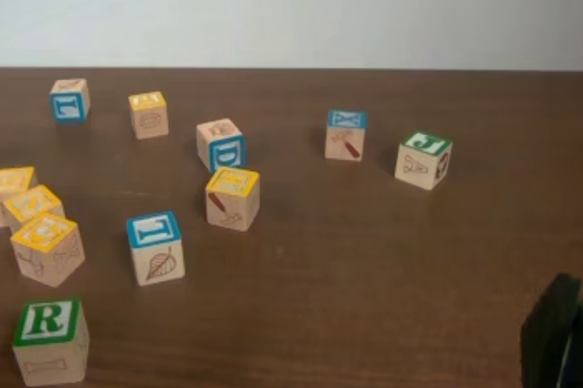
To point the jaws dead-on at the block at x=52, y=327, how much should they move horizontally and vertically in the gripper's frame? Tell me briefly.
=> Go 8.5 cm to the left and 13.3 cm down.
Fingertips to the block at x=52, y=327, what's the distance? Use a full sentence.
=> The Euclidean distance from the gripper fingertips to the block at x=52, y=327 is 20.8 cm.
